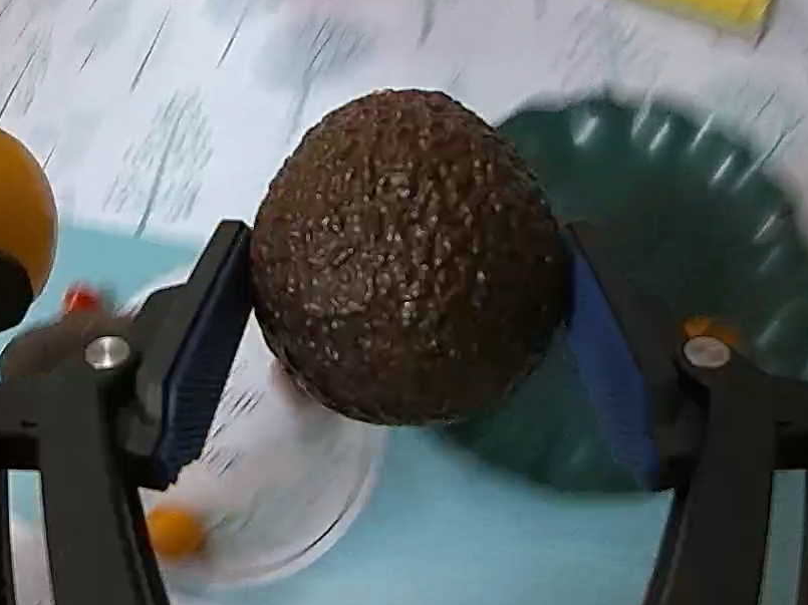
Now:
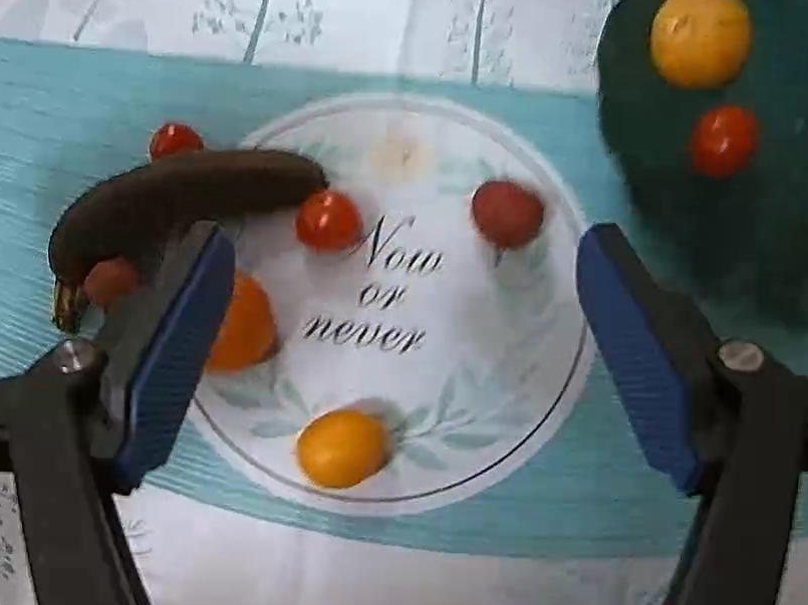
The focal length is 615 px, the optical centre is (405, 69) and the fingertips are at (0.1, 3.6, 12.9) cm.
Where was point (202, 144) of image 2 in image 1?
[101, 306]
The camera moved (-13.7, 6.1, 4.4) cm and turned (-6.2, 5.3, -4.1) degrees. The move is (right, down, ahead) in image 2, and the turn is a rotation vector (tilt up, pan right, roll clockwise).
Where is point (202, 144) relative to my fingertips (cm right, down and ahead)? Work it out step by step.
Match in image 1: (101, 306)
Lens distortion: too large to triangulate
Depth: about 29.4 cm
Right of the camera: about -10.1 cm
Down from the camera: about 3.8 cm
From the fingertips = (right, down, depth) - fingertips = (-10.1, 3.8, 29.4) - (0.1, 3.6, 12.9) = (-10.2, 0.2, 16.5) cm
Is that point where the fingertips would close? no
